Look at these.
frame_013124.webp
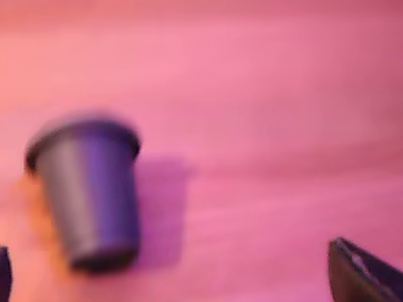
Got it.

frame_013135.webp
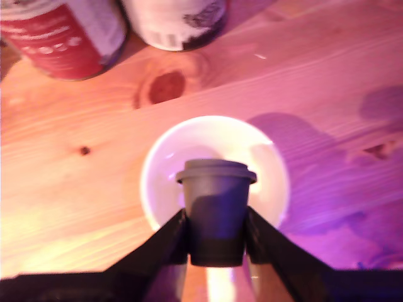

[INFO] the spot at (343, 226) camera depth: 23 cm.
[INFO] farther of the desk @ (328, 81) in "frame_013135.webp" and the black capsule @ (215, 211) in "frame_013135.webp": The desk.
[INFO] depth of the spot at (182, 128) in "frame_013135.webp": 17 cm.
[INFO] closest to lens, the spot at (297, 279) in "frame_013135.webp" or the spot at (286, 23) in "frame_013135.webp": The spot at (297, 279) in "frame_013135.webp".
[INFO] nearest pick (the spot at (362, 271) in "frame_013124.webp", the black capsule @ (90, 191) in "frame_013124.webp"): The spot at (362, 271) in "frame_013124.webp".
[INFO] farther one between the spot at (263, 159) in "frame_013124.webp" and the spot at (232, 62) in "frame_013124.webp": The spot at (232, 62) in "frame_013124.webp".
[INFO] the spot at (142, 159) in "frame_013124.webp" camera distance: 22 cm.
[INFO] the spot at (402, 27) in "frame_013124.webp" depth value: 29 cm.
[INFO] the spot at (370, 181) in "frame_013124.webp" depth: 23 cm.
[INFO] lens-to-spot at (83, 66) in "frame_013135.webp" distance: 25 cm.
